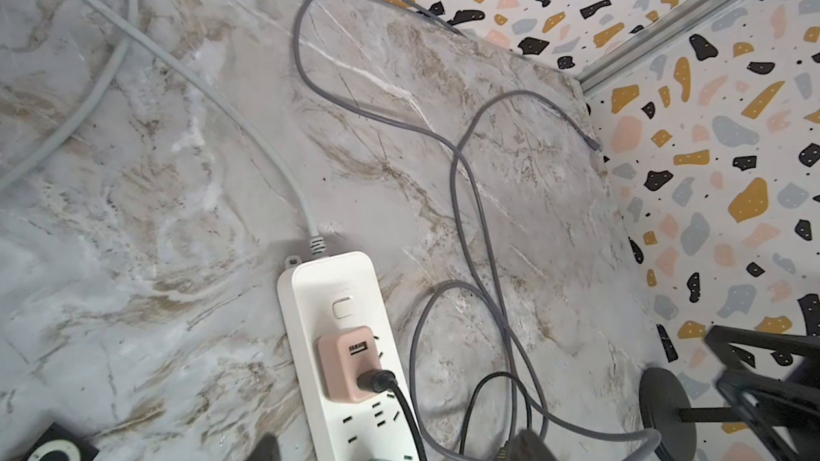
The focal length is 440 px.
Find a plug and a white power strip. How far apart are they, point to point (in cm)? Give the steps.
Plug: pixel (345, 350), depth ≈ 26.9 cm
White power strip: pixel (358, 431), depth ≈ 30.3 cm
Difference in the image plane ≈ 6.3 cm
Depth difference = 30.3 − 26.9 = 3.4 cm
Straight-line distance = √(difference in the image plane² + depth difference²) = √(6.3² + 3.4²) = 7.2 cm
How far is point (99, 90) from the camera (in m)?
0.301
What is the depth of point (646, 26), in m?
0.701
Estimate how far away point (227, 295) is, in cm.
31.1
